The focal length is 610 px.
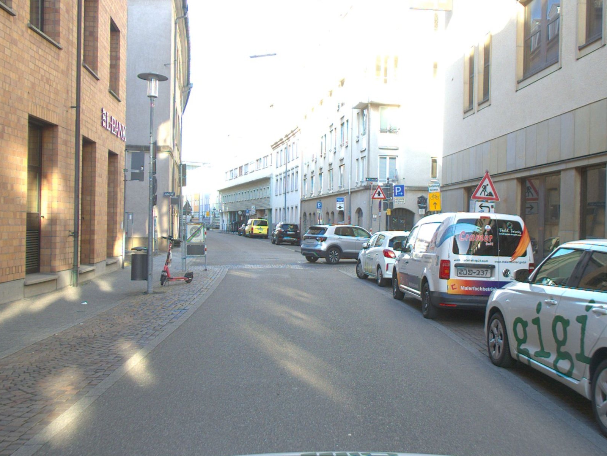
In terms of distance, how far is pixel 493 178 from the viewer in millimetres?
16364

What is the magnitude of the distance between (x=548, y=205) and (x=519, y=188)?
1.73 metres

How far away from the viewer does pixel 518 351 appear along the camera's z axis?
22.0 ft

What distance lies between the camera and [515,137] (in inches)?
624

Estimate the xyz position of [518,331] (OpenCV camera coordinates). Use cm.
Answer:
(234, 107, 662)

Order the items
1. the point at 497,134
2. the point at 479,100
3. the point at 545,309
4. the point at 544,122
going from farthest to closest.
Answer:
1. the point at 479,100
2. the point at 497,134
3. the point at 544,122
4. the point at 545,309

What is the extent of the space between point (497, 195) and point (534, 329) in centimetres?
1102

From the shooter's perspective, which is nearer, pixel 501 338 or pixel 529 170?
pixel 501 338

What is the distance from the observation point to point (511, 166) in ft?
52.9

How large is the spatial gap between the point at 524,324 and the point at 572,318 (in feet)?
3.55

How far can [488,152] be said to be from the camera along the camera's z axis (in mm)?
17846

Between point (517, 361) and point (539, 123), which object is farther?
point (539, 123)

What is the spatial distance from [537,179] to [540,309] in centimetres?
1119

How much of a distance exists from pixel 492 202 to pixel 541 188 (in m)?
1.40

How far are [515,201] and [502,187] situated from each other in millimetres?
779

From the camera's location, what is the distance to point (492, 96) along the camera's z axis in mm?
17065

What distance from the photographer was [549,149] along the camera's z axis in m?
13.8

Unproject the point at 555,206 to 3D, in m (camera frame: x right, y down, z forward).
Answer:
(6.77, -0.54, 16.26)

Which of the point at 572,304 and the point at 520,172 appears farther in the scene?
the point at 520,172

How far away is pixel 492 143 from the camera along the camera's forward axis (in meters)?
17.4

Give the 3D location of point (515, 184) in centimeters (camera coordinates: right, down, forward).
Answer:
(556, -110, 1589)

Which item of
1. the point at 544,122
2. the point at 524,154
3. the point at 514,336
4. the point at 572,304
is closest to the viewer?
the point at 572,304

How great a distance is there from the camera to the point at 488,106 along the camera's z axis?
1786 cm
